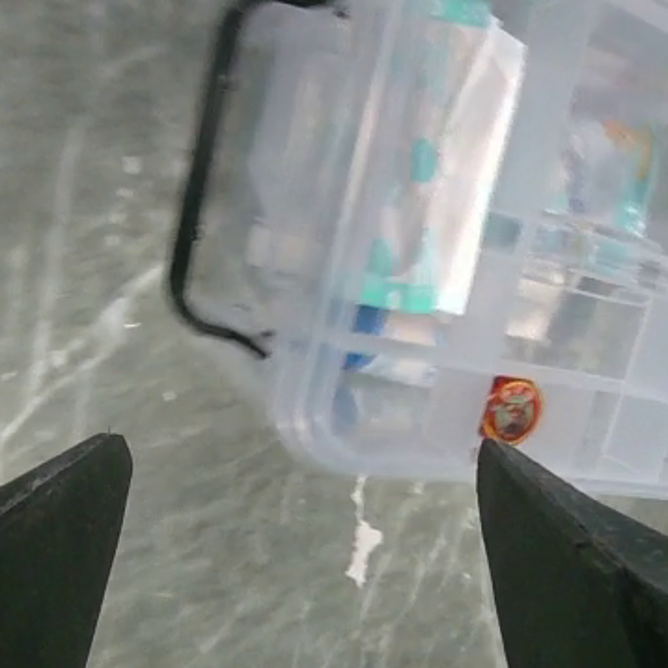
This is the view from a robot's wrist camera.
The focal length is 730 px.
Taking rightward in the camera view as positive, is the sideways position of the black handle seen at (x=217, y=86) minus that of the gripper positive or negative? Format: JSON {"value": "negative"}
If you ran np.fliplr on the photo, which side would the black handle appear on, right or left? Format: JSON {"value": "right"}
